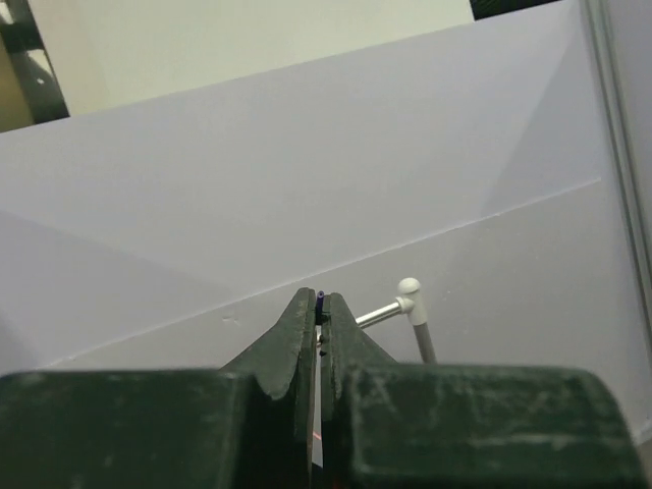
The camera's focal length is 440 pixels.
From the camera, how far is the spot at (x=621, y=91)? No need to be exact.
approximately 860mm
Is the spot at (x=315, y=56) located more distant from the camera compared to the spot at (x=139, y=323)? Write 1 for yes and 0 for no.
1
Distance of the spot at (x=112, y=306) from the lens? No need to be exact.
approximately 660mm
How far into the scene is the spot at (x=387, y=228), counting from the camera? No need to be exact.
approximately 766mm
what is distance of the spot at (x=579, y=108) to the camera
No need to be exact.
approximately 845mm
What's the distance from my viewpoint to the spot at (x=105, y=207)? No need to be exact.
approximately 641mm
